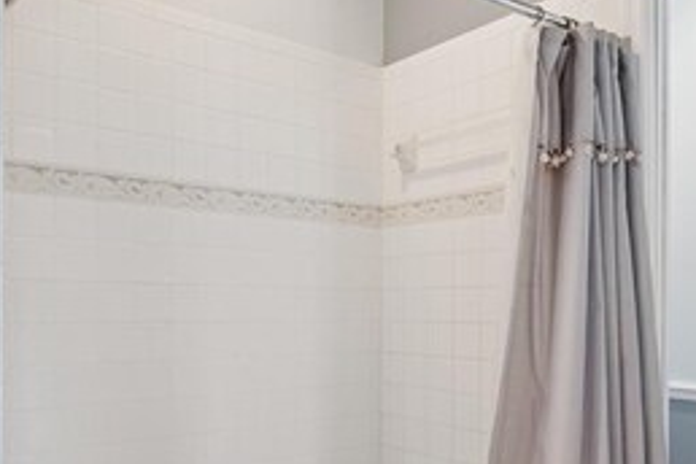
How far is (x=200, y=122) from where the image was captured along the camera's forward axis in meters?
2.04

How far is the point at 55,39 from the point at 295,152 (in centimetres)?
80

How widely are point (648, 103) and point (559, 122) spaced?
10.3 inches

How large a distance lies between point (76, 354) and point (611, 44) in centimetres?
155

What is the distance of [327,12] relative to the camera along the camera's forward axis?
2407 millimetres

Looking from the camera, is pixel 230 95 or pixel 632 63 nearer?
pixel 632 63

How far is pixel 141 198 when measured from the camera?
1894 mm

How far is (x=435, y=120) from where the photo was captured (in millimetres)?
2352

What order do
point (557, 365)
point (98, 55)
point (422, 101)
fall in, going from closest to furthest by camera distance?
point (557, 365) < point (98, 55) < point (422, 101)

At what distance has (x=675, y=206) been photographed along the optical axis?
276 centimetres

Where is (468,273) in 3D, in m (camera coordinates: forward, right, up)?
(2.17, 0.36, -0.14)

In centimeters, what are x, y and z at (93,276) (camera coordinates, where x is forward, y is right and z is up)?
(178, -70, -13)

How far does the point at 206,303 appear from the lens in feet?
6.56

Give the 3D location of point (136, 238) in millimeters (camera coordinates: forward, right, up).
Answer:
(1871, -606, -26)

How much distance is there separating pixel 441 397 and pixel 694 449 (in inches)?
40.3

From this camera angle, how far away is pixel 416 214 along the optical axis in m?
2.37

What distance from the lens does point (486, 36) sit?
221 cm

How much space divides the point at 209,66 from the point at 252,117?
202 mm

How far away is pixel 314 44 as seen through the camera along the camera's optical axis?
2.35 meters

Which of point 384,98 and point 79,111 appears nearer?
point 79,111

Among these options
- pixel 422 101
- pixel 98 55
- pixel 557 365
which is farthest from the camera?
pixel 422 101

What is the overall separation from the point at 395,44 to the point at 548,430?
1.51 meters

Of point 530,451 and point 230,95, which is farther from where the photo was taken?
point 230,95
